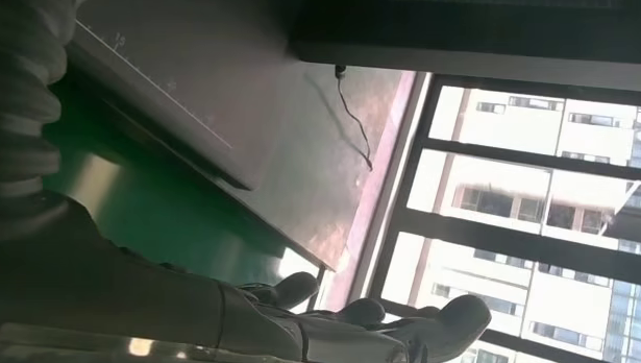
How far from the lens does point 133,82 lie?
0.30 m

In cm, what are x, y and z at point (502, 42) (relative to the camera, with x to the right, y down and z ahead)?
(15.8, -12.0, 37.6)

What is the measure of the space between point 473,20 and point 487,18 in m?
0.01

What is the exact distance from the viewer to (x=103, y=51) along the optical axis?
28.2 centimetres

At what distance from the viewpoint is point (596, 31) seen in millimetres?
348

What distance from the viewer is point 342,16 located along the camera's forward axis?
17.59 inches

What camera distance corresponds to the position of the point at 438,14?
40.9 cm

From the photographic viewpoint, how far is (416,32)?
41.0 centimetres

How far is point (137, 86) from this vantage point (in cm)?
30.8

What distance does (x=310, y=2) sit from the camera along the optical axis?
1.530 ft

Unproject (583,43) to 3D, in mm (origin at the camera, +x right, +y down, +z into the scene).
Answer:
(216, -114, 350)

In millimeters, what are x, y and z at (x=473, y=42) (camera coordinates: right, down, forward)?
(135, -123, 386)

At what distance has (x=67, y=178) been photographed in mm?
341
